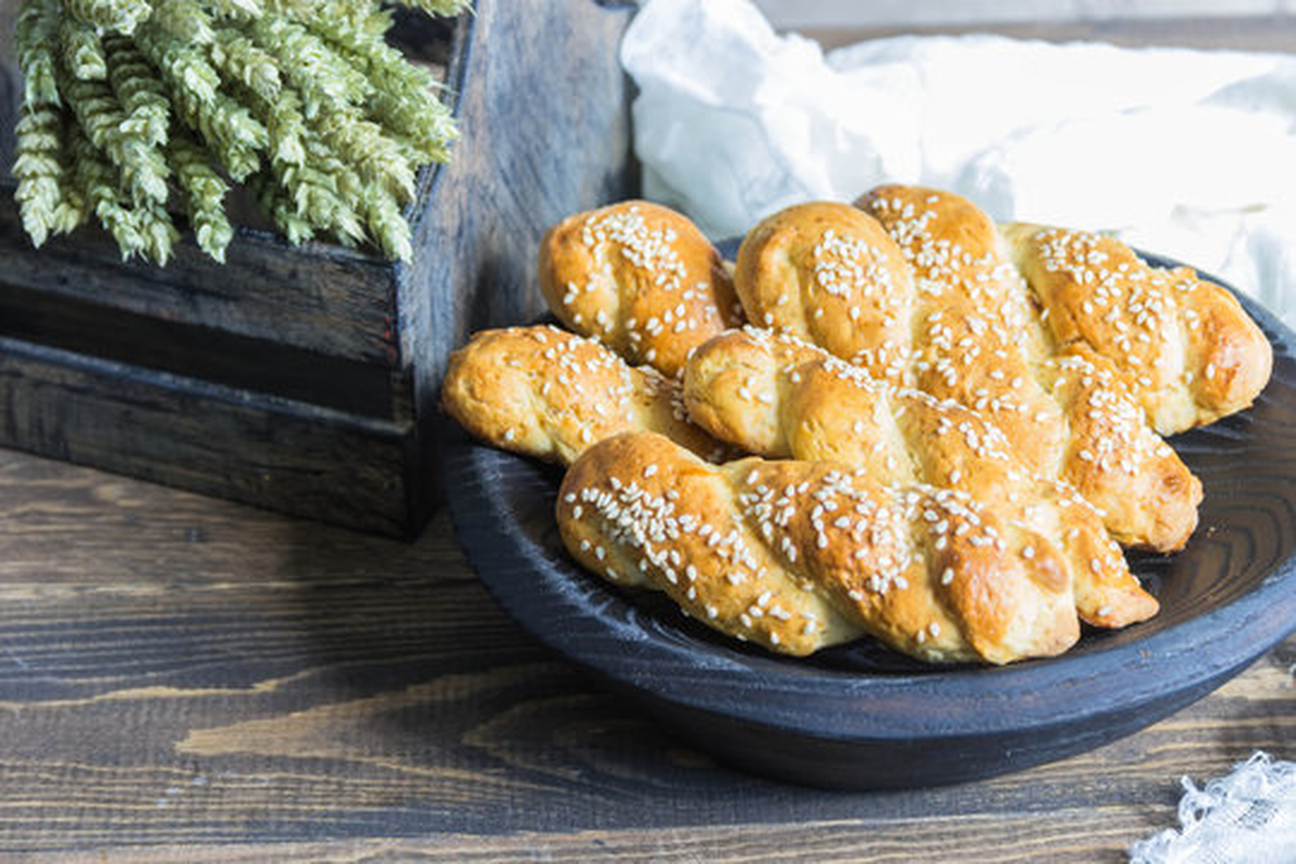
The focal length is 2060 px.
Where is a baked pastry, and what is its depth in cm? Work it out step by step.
Position in the image: (817, 553)
Endpoints: (562, 500), (1071, 610)
Span in pixels = √((1071 − 562)² + (610 − 500)²) = 521 px
Real span ≈ 13.0 cm
Distance = focal length × real span / span in pixels = 2060 × 13.0 / 521 = 51.4 cm
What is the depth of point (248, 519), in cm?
65.7
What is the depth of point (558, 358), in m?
0.581
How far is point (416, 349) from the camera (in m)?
0.610
